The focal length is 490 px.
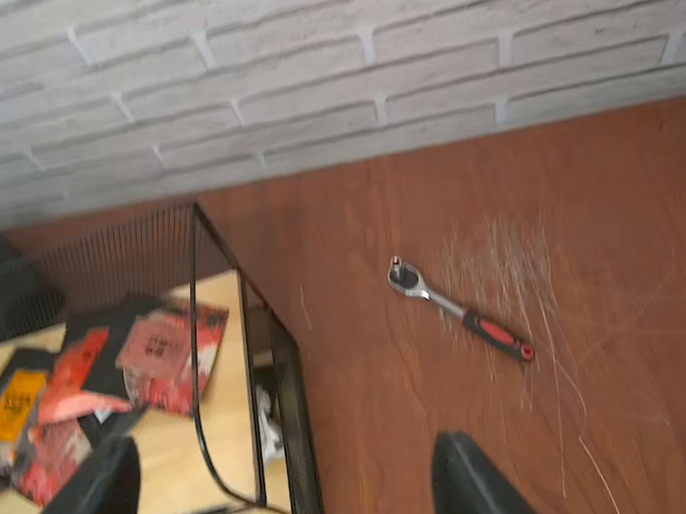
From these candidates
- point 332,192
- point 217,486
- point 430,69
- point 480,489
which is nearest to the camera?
point 480,489

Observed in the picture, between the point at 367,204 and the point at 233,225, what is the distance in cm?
18.1

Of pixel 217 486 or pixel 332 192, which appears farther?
pixel 332 192

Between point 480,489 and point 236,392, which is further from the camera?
point 236,392

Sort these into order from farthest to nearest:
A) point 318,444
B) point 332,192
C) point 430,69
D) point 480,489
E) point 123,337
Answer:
point 332,192 → point 430,69 → point 318,444 → point 123,337 → point 480,489

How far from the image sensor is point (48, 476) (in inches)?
13.76

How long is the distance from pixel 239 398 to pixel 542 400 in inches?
10.80

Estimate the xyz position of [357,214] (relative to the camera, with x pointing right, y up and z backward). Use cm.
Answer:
(1.5, 5.1, -60.2)

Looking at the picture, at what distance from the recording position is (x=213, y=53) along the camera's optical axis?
0.515 metres

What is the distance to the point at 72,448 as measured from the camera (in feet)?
1.161

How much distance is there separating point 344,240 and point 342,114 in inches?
5.78

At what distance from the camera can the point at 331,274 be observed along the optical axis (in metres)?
0.573

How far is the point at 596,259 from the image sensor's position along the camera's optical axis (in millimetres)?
514

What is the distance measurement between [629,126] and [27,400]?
0.653 meters

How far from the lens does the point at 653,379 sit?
18.04 inches

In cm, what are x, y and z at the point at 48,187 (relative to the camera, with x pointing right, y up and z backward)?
(-43.5, 9.5, -67.1)

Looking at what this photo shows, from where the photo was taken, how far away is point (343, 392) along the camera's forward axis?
1.671 ft

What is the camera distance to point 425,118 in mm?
614

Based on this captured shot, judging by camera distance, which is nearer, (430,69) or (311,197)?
(430,69)

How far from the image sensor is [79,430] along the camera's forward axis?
1.180 ft

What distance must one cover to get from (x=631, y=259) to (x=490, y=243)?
126 mm

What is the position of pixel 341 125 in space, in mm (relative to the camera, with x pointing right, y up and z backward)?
(-5, 159, -611)

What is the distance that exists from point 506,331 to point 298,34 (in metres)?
0.350
